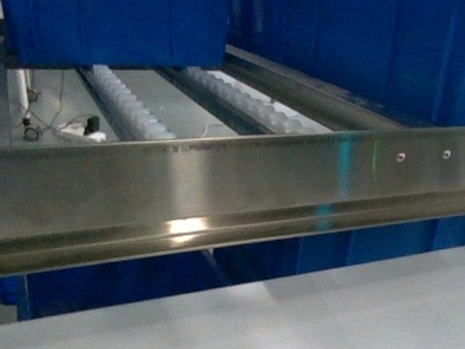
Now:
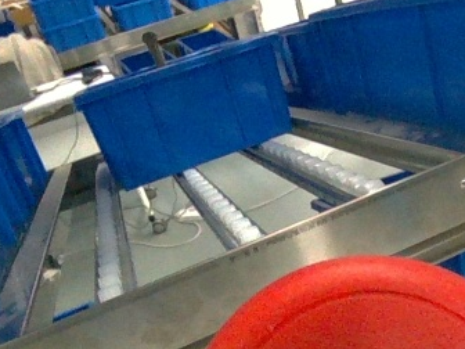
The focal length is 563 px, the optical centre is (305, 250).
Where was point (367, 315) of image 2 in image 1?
moved
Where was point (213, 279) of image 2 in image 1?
[118, 165]
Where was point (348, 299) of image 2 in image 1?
moved
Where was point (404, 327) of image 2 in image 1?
moved
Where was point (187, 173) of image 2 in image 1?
[97, 68]
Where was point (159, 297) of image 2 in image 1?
[48, 164]
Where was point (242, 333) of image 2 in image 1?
moved
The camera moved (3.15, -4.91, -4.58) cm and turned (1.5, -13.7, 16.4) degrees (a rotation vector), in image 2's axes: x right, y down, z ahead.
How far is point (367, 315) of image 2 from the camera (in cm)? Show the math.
Same point in image 1: it moved, so can't triangulate
Estimated depth: about 7.0 cm
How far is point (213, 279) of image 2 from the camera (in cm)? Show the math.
Same point in image 1: (118, 165)
Lens distortion: small
Without the rotation = (118, 165) rotated by (-1.5, 13.7, -16.4) degrees = (244, 218)
Parallax in y = 218 - 279 = -61 px
Pixels from centre = 218 - 250 = -32 px
Depth = (focal length * move down - pixels from centre * move ahead) / parallax = (563 * (-4.91) - (-32) * (-4.58)) / (-61) = (-2764.33 - 146.56) / (-61) = -2910.89 / (-61) = 47.7 cm
